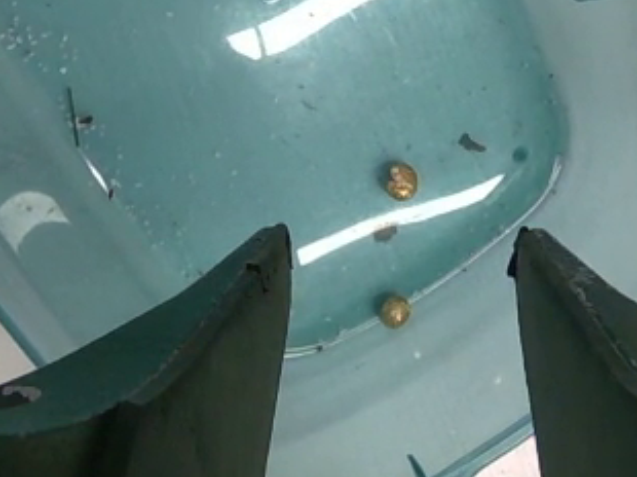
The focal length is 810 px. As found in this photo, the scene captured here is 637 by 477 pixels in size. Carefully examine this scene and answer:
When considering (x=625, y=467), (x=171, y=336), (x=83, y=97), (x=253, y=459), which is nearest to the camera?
(x=625, y=467)

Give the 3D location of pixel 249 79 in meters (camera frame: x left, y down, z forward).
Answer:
(0.027, -0.064, 0.324)

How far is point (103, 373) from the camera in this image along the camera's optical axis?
8.7cm

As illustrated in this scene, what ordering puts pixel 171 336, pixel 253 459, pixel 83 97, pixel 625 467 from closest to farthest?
pixel 625 467 < pixel 171 336 < pixel 253 459 < pixel 83 97

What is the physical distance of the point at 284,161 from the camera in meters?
0.337

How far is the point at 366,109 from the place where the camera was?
33.7 centimetres

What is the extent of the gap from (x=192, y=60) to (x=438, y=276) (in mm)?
145

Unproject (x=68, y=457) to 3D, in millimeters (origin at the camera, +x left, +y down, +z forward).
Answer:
(17, 15, 59)

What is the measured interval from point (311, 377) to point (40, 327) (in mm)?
143

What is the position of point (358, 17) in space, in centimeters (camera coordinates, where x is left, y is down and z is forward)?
(-1.6, -9.1, 32.5)

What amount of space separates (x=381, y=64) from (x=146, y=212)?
0.112 metres

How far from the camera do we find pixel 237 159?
33.2cm

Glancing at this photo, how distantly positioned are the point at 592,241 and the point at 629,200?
0.089ft

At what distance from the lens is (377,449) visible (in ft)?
1.281

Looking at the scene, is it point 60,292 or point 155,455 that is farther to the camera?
point 60,292

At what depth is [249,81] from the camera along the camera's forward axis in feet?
1.064

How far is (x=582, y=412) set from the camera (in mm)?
93

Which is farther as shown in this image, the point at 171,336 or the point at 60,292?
the point at 60,292

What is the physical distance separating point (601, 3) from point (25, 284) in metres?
0.229

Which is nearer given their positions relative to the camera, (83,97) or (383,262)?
(83,97)

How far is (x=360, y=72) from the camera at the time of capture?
332mm

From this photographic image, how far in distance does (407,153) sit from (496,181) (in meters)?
0.045

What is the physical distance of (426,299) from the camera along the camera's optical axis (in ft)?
1.213
